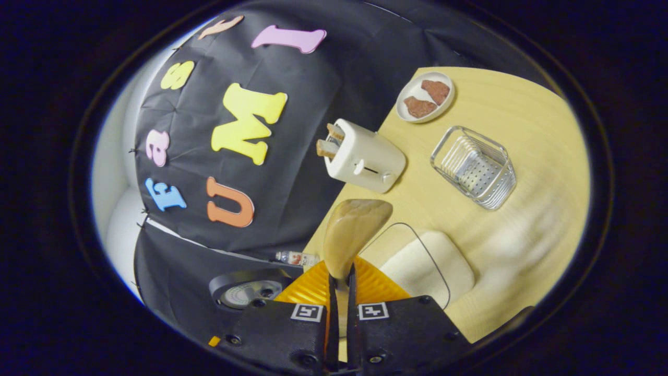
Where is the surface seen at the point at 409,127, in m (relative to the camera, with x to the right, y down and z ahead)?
(0.201, -0.199, 0.401)

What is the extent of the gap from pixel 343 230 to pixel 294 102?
643mm

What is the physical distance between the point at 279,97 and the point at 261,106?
88 millimetres

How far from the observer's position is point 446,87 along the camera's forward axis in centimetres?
26.0

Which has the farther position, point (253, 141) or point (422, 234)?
point (253, 141)

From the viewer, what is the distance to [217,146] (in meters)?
0.611

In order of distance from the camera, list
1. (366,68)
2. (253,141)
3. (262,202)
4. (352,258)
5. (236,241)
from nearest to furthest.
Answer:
(352,258) < (366,68) < (253,141) < (262,202) < (236,241)

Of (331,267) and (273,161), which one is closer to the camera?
(331,267)

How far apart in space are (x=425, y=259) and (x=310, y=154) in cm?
60.2

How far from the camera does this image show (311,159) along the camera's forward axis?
69.7cm

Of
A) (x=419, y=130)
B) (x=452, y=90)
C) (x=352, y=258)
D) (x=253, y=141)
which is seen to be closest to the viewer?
(x=352, y=258)

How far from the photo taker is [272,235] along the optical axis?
0.905 m

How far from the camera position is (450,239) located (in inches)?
8.92

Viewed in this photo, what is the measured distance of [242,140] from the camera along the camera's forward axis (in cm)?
61.9

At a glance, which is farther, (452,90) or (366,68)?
(366,68)

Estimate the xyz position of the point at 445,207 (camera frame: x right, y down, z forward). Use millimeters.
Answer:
(197, 32, 256)

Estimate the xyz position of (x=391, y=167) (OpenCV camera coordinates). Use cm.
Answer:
(12.2, -6.1, 36.2)

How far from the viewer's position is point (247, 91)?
0.499m

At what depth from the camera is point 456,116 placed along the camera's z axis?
0.844ft

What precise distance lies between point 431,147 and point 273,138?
58.4cm

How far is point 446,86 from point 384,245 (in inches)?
18.74

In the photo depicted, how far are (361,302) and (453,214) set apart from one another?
250 millimetres

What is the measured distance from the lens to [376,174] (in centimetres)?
36.6
